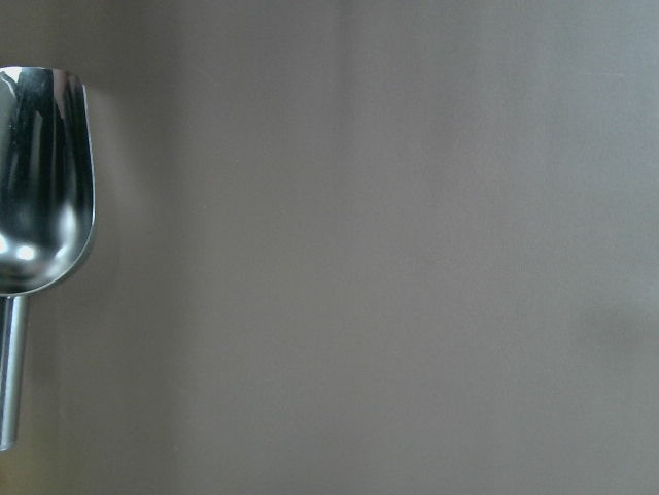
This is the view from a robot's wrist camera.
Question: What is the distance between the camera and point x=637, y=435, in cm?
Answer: 38.4cm

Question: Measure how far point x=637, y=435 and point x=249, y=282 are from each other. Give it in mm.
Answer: 335mm

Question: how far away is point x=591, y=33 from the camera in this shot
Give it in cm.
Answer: 34.1cm

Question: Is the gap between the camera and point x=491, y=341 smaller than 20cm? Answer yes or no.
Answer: No

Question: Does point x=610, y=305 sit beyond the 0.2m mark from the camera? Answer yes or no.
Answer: Yes

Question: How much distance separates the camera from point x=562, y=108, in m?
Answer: 0.346m

